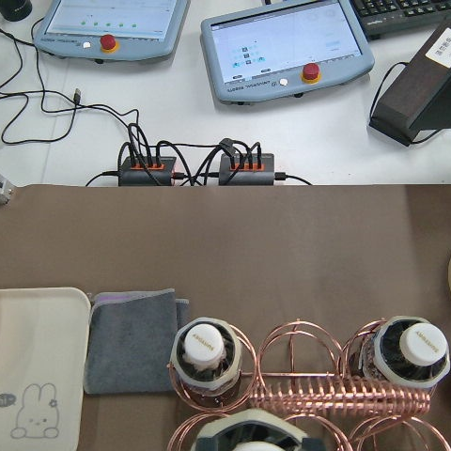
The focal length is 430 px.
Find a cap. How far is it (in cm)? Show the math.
Position in the image: (424, 345)
Opposite edges: (404, 356), (441, 331)
Apparent span = sqrt((441 - 404)^2 + (356 - 331)^2) = 45 px
Physical span ≈ 3.8 cm
Distance = focal length * physical span / apparent span = 430 * 3.8 / 45 = 36.3 cm
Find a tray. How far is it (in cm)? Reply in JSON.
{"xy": [21, 406], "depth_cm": 53.6}
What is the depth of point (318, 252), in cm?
58.7
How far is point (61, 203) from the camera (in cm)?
64.5
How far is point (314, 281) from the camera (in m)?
0.572
